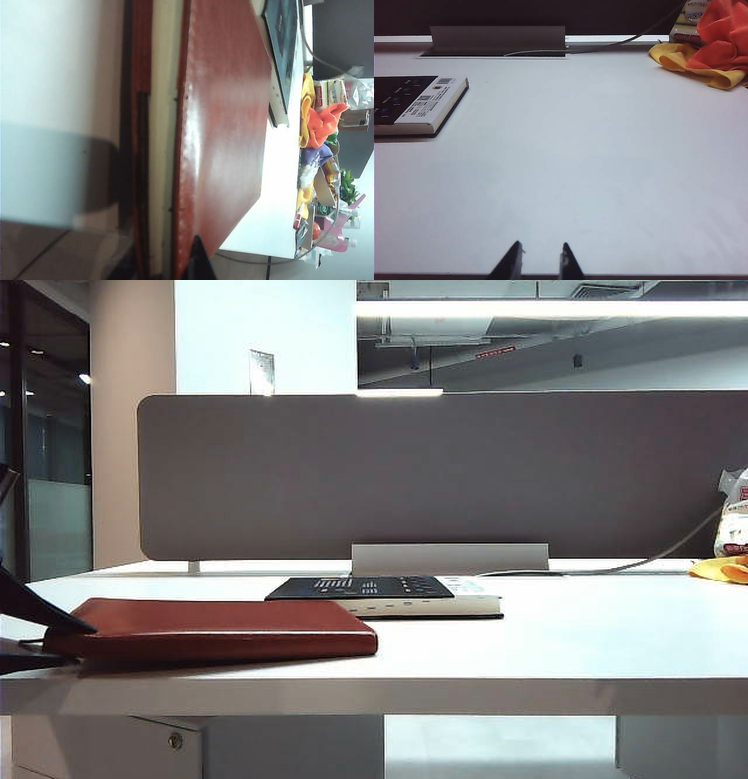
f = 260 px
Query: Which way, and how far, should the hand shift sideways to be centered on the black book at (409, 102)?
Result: left: 0.237 m
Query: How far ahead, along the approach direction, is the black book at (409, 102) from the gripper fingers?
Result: 0.314 m
